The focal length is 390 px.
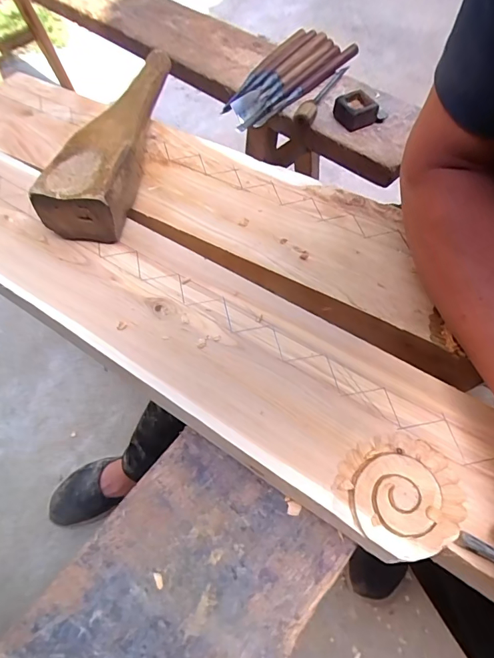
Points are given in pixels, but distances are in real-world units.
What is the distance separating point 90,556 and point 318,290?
256 millimetres

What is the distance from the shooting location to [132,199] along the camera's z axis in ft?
1.161

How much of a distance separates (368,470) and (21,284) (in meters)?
0.298

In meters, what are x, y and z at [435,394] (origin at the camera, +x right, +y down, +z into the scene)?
(0.129, 0.045, 0.269)

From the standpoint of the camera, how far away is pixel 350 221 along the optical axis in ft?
1.166

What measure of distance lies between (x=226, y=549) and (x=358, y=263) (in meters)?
0.244

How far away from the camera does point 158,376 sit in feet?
0.916

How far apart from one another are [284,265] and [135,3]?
0.787m

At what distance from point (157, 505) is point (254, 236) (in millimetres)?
231

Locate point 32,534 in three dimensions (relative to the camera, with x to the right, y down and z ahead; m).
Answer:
(-0.415, 0.397, 0.757)

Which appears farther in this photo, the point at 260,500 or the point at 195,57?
the point at 195,57

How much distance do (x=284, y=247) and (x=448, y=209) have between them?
0.422 ft

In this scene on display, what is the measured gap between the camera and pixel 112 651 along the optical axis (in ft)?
0.805

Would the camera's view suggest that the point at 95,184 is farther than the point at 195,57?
No

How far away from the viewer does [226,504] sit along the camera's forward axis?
287 mm

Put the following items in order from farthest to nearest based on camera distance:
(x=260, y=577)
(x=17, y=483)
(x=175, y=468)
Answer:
(x=17, y=483) > (x=175, y=468) > (x=260, y=577)

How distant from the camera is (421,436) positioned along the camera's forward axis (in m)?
0.255

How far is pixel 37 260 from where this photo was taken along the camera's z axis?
0.332 metres

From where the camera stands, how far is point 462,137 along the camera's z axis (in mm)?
252

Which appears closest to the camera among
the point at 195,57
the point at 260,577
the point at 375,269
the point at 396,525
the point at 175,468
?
the point at 396,525

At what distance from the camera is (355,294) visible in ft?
1.039

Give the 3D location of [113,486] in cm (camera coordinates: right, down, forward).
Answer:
(-24.6, 29.1, 72.2)

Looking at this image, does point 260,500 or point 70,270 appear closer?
point 260,500
